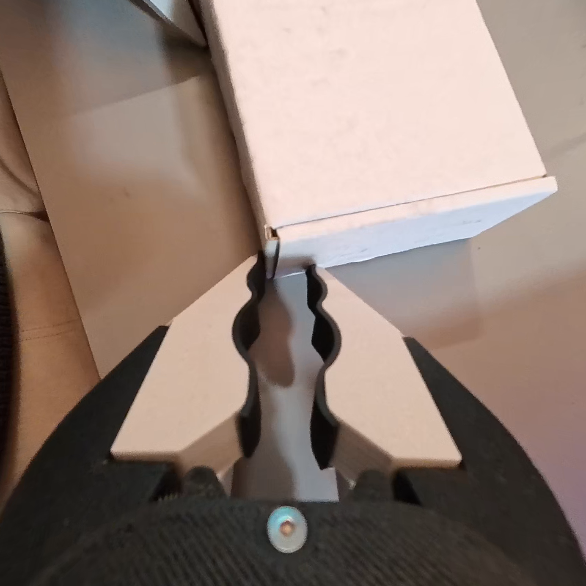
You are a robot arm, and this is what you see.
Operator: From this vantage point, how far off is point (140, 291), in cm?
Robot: 15.6
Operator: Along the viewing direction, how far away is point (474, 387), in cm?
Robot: 16.2
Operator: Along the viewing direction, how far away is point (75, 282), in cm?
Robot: 15.4
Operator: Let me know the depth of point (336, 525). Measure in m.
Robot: 0.050
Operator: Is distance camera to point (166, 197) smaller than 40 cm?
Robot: Yes.
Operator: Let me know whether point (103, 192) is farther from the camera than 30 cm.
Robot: No.
